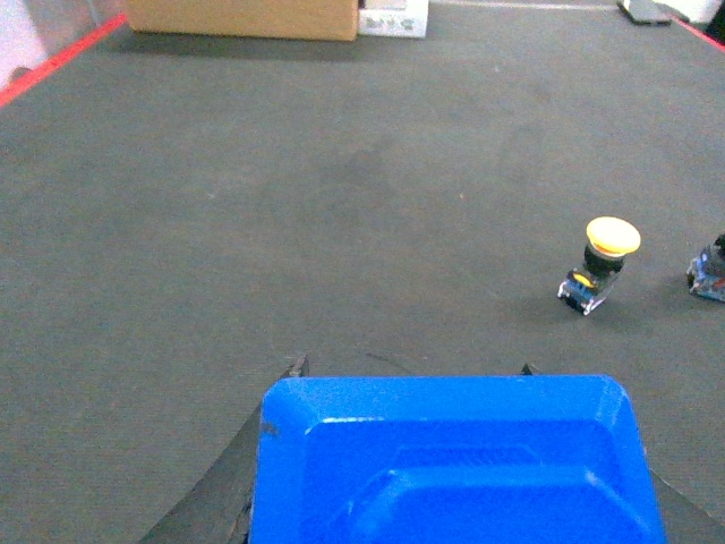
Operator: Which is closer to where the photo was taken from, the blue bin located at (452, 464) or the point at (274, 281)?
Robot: the blue bin located at (452, 464)
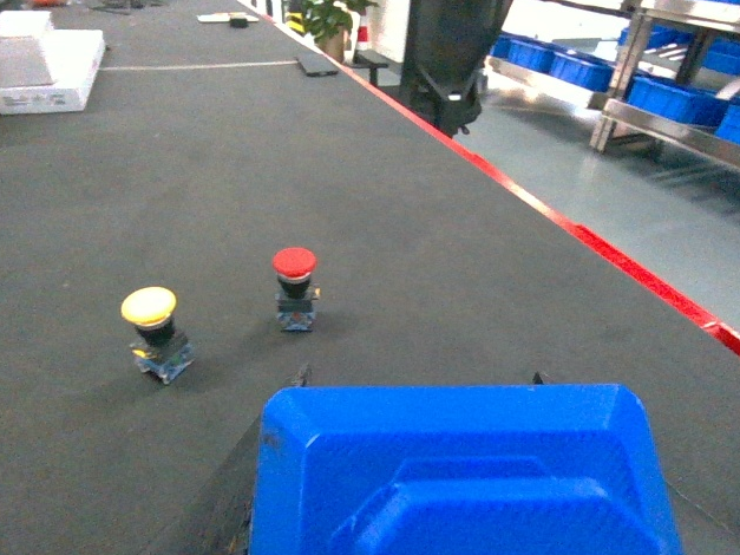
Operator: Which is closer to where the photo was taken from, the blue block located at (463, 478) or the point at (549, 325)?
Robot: the blue block located at (463, 478)
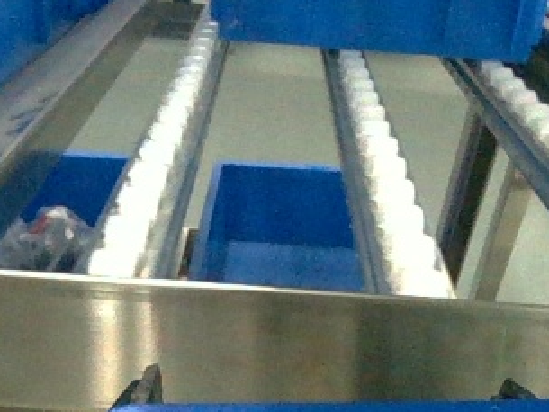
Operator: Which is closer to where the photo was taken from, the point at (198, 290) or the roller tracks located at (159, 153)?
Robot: the point at (198, 290)
